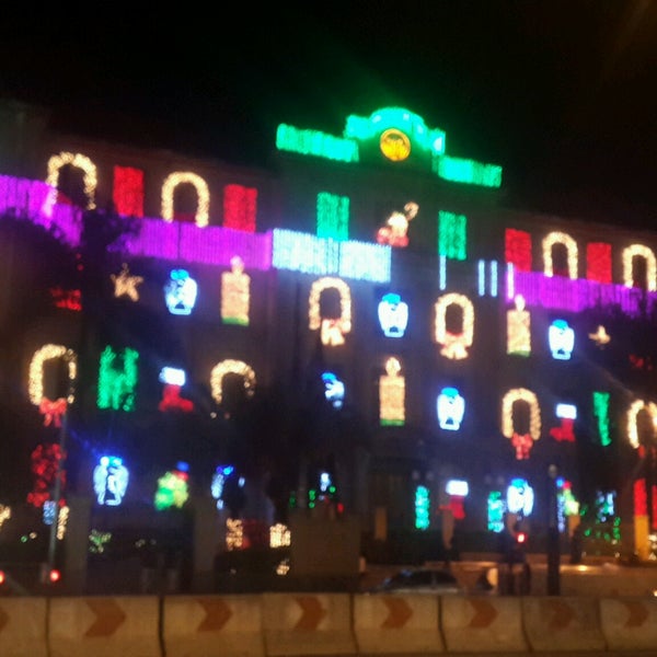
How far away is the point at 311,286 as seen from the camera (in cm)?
4288

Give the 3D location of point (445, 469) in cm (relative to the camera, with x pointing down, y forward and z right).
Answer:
(603, 4391, 500)

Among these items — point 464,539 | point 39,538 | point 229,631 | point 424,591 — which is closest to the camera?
point 229,631

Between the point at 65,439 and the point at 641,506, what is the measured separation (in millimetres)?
28665

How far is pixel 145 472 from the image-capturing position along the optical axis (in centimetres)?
3878

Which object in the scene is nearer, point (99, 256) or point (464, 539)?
point (99, 256)

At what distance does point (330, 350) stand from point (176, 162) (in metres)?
10.1

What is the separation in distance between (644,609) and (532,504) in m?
28.3

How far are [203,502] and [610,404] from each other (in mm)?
24596

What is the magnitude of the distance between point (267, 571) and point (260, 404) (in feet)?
33.2

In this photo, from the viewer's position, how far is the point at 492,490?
4425 centimetres

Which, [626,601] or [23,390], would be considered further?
[23,390]

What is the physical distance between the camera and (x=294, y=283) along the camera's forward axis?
42625mm

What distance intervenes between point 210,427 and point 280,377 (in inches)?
155

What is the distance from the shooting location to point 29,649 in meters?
14.0

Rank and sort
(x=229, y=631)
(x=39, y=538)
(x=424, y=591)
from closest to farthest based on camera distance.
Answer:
(x=229, y=631), (x=424, y=591), (x=39, y=538)

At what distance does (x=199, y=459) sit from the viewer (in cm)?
3756

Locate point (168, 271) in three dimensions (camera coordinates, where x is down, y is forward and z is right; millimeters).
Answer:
(-2333, 41562, -6509)

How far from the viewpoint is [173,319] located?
136ft

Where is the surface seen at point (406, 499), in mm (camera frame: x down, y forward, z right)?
(7246, 43312, 3311)

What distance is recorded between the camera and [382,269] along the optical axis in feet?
144

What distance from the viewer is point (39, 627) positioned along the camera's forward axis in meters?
14.1

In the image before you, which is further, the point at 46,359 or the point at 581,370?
the point at 581,370
